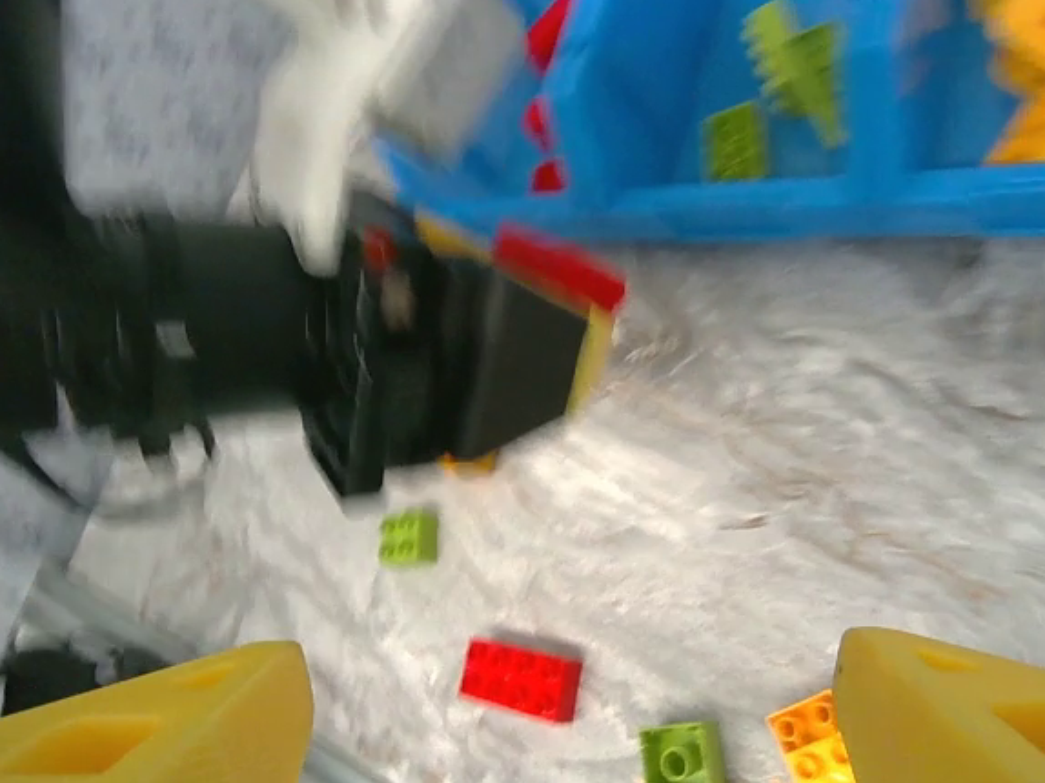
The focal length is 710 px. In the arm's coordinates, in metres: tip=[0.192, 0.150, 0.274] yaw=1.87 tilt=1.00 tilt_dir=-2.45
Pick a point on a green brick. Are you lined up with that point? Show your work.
Green brick: at (683, 771)
Going straight down, the gripper lands at: (897, 709)
Error right in the image ≈ -0.093 m
Error up in the image ≈ -0.022 m
Image right, in the arm's axes = (cos(yaw), sin(yaw)) = (cos(1.87), sin(1.87)) = (-0.295, 0.956)
Image up, in the arm's axes = (-sin(yaw), cos(yaw)) = (-0.956, -0.295)
Move = error right × image right + error up × image up = -0.093 × (-0.295, 0.956) + (-0.022) × (-0.956, -0.295) = (0.048, -0.082) m
Target = tip + move = (0.192, 0.150) + (0.048, -0.082) = (0.240, 0.068) m
Distance to move = √(0.048² + (-0.082)²) = 0.095 m
Lined up (within 0.02 m)? 0.095 ≥ 0.02, so no
